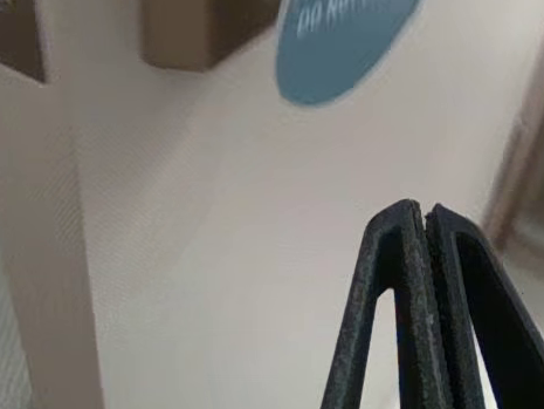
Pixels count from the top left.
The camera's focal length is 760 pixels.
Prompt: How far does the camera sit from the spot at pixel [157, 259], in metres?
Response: 0.307

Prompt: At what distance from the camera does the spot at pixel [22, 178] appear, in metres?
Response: 0.255

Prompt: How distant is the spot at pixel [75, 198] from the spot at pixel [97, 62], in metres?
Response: 0.045

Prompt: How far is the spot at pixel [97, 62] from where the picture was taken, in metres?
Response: 0.227

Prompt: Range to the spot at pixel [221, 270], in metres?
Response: 0.364

